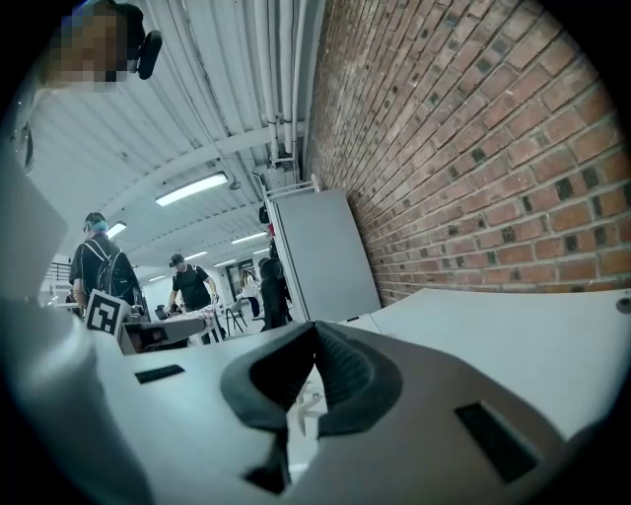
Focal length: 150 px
<question>what is distance of the spot at 318,284 to the camera
Report lengths in cm. Tell me briefly.</question>
<answer>Close to 90.6cm.</answer>
<question>Measure how far the spot at 445,247 and the spot at 216,273 are from each other. Report lengths in cm. Tell me briefly.</question>
<answer>Estimated: 402.9cm.</answer>
<question>Which is farther from the spot the photo was taken from, the spot at 222,239 or the spot at 409,135? Answer in a sentence.</question>
<answer>I'd go with the spot at 222,239.</answer>
<question>How far is the spot at 370,250 from me, looking through this camera, in cm? Tell me briefly.</question>
<answer>Approximately 103.2cm.</answer>
<question>Is the spot at 216,273 located more distant from the camera compared to the spot at 432,308? True or false?</question>
<answer>True</answer>
<question>Tell me the distance between the spot at 222,239 and the spot at 370,250. Report lengths in cm. Tell me briefly.</question>
<answer>About 343.4cm, straight-line.</answer>
